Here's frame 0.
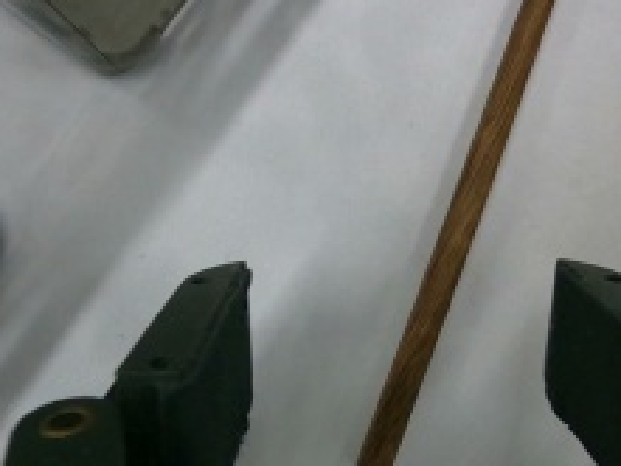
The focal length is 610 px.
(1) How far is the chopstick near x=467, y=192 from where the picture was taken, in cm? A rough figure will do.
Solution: approximately 13 cm
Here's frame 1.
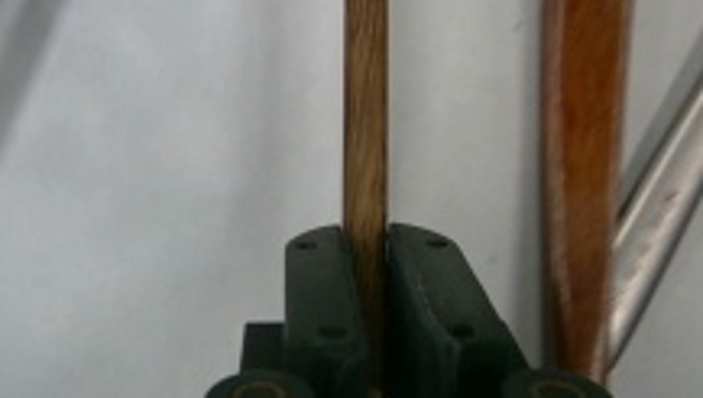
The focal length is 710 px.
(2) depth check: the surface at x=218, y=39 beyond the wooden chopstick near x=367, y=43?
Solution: yes
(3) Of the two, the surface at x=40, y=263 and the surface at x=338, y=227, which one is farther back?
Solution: the surface at x=40, y=263
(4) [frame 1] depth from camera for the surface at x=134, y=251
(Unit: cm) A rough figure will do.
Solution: approximately 13 cm
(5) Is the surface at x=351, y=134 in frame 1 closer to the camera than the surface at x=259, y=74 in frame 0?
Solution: yes
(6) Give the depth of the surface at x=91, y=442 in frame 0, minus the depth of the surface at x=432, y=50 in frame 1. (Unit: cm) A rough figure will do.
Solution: -8 cm
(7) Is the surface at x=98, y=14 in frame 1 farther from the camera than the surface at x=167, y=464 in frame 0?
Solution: yes
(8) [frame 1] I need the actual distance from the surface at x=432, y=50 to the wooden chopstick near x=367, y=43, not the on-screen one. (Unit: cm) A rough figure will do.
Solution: approximately 5 cm
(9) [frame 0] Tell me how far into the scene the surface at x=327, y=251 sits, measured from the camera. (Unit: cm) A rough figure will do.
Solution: approximately 13 cm
